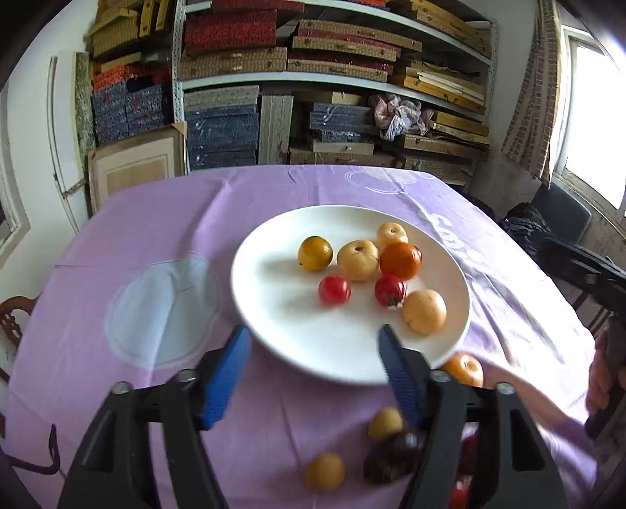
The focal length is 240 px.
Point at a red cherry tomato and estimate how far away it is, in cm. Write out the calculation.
Location: (333, 291)
Opposite edges: (318, 293), (350, 289)
Apparent size = √((350 − 318)² + (293 − 289)²) = 32 px
Actual size ≈ 3.1 cm
Distance from the camera = focal length × actual size ÷ apparent size = 240 × 3.1 ÷ 32 = 23.2 cm
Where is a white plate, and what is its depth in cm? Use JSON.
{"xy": [282, 344], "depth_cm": 18.4}
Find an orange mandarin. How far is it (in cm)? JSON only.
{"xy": [400, 260], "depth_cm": 24.7}
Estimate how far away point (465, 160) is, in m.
1.282
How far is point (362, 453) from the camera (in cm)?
13.9
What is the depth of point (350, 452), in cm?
14.0
